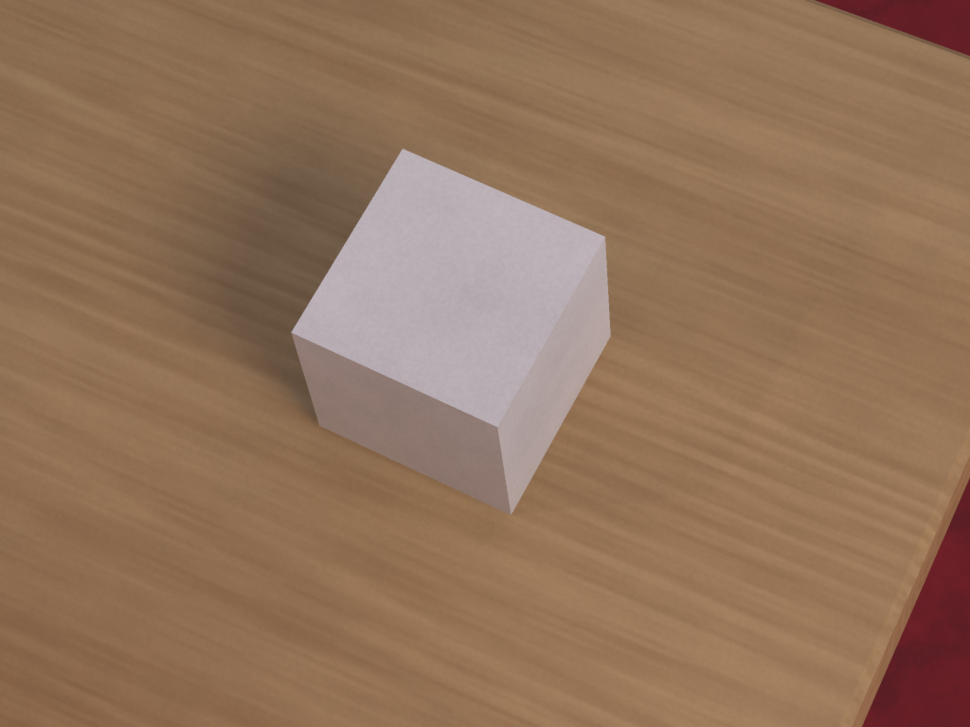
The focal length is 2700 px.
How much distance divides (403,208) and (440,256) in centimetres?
1.2

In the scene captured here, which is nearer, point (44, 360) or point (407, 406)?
point (407, 406)

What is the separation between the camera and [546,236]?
47.3 centimetres

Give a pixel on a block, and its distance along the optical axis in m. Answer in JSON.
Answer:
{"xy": [456, 329], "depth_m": 0.467}

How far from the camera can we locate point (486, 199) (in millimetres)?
477

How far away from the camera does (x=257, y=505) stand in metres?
0.499

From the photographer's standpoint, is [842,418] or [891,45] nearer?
[842,418]

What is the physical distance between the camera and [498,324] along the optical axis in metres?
0.467

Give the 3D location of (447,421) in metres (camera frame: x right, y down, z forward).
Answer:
(-0.006, 0.010, 0.468)

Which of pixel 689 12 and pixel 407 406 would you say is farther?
pixel 689 12

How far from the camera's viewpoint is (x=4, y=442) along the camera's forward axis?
50.8cm

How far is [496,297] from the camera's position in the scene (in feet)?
1.538

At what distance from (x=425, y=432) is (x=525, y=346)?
0.027 meters

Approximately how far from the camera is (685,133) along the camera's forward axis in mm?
526

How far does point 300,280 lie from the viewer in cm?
51.8

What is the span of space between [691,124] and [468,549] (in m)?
0.098

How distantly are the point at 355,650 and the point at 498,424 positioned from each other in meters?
0.056

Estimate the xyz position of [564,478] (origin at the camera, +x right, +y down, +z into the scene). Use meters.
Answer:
(0.015, 0.021, 0.498)
